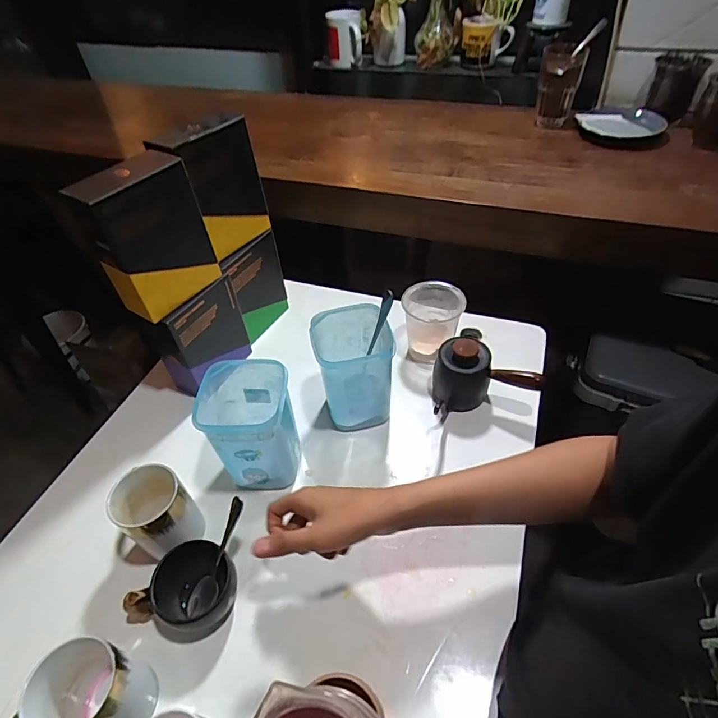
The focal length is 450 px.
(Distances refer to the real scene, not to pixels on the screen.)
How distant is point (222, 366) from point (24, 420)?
6.174 ft

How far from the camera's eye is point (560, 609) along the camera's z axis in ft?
1.252

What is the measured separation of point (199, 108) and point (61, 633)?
1.091m

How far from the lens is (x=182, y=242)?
550mm

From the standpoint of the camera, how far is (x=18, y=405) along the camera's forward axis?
189.0cm

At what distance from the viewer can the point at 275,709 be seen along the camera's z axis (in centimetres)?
25.2

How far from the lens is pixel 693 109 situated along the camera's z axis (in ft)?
2.733

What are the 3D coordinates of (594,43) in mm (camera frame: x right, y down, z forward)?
(389, -520, 741)

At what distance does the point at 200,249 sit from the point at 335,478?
340 mm

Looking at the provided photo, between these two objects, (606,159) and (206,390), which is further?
(606,159)

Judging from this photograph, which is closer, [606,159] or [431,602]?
[431,602]

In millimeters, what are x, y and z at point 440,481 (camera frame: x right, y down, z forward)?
(75, 113, 415)

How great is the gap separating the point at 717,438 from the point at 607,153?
69.6 centimetres

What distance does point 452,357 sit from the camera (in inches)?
23.52

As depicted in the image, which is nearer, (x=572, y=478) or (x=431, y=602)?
(x=572, y=478)

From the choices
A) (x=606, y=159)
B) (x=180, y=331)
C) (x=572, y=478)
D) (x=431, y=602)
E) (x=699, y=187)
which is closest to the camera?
(x=572, y=478)

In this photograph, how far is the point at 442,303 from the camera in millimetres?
696

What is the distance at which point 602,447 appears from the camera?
1.340 ft

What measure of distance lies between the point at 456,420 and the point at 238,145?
0.472 metres

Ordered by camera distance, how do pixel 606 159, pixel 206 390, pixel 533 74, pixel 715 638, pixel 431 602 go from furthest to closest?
pixel 533 74
pixel 606 159
pixel 206 390
pixel 431 602
pixel 715 638

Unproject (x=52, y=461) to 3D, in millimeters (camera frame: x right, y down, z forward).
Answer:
(-1321, 441, 1938)

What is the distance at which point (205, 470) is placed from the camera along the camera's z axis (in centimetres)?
59.5

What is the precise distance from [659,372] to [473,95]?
2.279 feet
